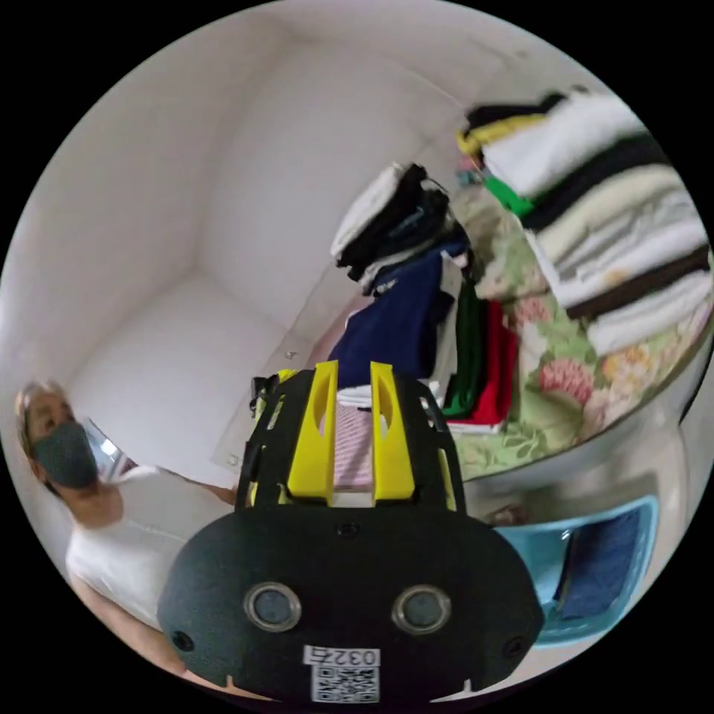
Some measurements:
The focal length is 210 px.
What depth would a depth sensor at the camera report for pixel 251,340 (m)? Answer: Somewhere near 2.30 meters.
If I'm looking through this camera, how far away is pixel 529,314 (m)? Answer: I'd say 0.30 meters.
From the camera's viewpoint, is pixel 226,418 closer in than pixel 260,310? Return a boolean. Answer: true
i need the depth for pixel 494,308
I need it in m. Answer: The camera is 0.31 meters from pixel 494,308.
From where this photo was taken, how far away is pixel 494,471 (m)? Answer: Somewhere near 0.28 meters.
